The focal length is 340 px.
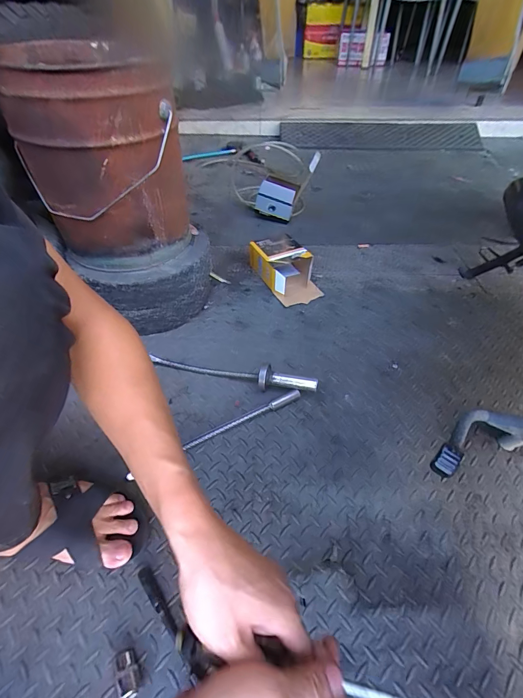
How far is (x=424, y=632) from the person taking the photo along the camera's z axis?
0.435m

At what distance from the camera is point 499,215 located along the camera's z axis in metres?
0.984

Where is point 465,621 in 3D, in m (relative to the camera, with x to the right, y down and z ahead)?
(0.265, 0.354, 0.442)

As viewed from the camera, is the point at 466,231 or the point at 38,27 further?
the point at 466,231

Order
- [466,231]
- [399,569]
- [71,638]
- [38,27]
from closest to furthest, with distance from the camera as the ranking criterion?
[71,638] → [399,569] → [38,27] → [466,231]

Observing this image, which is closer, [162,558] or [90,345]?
[90,345]

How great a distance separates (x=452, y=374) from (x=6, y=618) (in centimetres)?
82.9

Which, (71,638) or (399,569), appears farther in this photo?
(399,569)

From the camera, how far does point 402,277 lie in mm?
922

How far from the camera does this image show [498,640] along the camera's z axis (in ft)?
1.411

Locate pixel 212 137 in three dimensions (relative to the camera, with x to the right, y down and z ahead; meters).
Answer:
(-0.211, -0.903, 1.452)

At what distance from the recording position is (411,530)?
0.526 m

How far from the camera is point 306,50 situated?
4.890 ft

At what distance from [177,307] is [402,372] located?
1.703 ft

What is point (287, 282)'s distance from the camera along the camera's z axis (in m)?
0.920

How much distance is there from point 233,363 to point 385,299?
0.433 meters

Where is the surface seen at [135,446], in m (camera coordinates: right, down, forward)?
(-0.124, 0.096, 0.334)

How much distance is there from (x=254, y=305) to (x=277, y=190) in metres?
0.399

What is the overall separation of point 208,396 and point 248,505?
0.758 feet

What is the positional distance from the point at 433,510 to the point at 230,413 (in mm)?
380

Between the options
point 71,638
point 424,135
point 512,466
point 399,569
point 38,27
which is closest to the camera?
point 71,638

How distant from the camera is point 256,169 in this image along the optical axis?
4.278 feet

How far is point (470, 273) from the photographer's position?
78.0 centimetres
